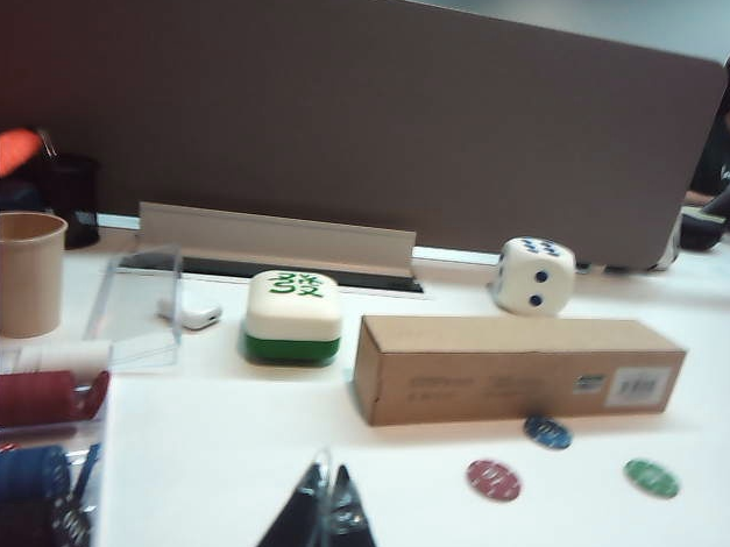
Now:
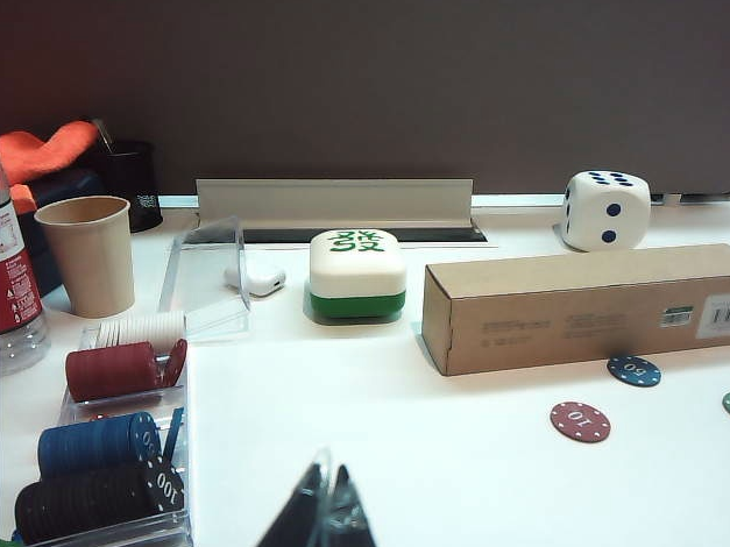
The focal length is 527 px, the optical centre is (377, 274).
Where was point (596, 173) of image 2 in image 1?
[528, 241]
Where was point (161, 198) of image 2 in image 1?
[100, 216]
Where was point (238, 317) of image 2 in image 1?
[167, 350]
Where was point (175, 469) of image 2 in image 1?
[84, 508]
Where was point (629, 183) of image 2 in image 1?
[556, 254]
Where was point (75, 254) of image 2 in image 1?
[2, 270]
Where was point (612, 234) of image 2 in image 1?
[539, 299]
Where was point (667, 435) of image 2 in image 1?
[571, 499]
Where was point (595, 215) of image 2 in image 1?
[524, 280]
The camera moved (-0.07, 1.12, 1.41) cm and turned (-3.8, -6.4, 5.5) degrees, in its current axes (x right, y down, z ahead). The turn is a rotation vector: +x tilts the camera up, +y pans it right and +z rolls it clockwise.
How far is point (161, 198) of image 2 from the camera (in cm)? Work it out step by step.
Match in image 1: (100, 216)
Lens distortion: small
With the camera's turn undone = (100, 216) rotated by (3.8, 6.4, -5.5) degrees = (164, 207)
Parallax in y = 207 - 198 = 9 px, too small to triangulate
Depth ≈ 73.6 cm
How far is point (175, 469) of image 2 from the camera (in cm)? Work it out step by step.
Match in image 1: (84, 508)
Lens distortion: small
With the camera's turn undone = (84, 508) rotated by (3.8, 6.4, -5.5) degrees = (183, 479)
Parallax in y = 479 - 469 = 10 px
Pixels from centre = 479 - 274 = 205 px
Depth = (focal length · move down - pixels from centre · move ahead) / parallax = (527 · 1.12 - 205 · 1.41) / 10 = (590.24 - 289.05) / 10 = 301.19 / 10 = 30.1 cm
